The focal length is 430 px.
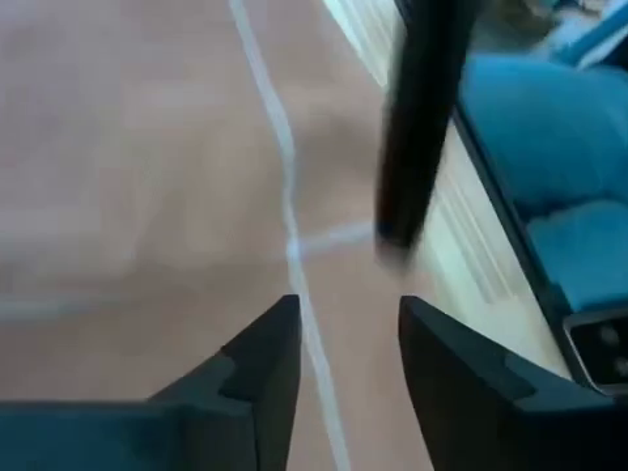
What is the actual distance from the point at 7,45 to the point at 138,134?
5.8cm

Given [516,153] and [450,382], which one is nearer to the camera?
[450,382]

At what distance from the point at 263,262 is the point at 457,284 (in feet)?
0.369

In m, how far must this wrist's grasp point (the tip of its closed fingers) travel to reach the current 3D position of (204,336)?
0.079

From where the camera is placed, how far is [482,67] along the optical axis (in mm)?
600

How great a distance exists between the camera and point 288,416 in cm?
8.6

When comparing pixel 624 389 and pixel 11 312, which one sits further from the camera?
pixel 624 389

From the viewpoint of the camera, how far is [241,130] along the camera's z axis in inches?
7.93

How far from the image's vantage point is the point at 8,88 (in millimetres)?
161

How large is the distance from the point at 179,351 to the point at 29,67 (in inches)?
5.00

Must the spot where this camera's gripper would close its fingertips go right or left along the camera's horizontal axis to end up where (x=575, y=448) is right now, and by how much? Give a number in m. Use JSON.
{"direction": "right", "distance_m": 0.019}

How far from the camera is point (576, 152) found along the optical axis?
54.2 centimetres

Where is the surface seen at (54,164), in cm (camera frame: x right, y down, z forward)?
(-9.9, -2.7, 16.0)

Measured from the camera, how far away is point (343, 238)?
20.9 cm

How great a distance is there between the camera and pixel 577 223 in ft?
1.908

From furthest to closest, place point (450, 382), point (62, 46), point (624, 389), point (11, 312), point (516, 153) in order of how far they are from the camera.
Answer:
point (516, 153) → point (624, 389) → point (62, 46) → point (11, 312) → point (450, 382)

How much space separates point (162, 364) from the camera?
0.511 ft

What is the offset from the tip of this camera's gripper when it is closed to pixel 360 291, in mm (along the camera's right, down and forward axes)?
(13, 7, 95)

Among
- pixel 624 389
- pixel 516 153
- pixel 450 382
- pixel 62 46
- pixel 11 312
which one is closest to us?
pixel 450 382

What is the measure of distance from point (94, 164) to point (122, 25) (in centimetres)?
7.1

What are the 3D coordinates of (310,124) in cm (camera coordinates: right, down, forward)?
(-0.2, -5.7, 22.1)

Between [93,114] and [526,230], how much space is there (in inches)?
10.03

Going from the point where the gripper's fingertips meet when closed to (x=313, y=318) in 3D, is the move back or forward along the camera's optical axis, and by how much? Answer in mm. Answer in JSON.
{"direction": "forward", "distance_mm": 79}

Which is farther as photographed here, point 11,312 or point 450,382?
point 11,312

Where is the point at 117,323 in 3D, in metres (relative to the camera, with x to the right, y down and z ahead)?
(-0.072, 0.032, 0.153)

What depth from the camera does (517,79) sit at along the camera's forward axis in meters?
0.574
